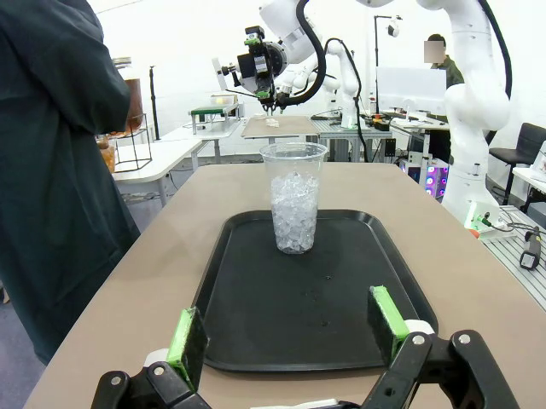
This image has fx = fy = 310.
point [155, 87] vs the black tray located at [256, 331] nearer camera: The black tray located at [256, 331]
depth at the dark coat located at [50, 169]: 37 cm
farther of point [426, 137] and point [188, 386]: Point [426, 137]
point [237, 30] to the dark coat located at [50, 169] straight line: 337 cm
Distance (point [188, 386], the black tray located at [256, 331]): 23 cm
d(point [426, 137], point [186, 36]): 282 cm
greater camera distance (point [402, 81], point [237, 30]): Point [237, 30]
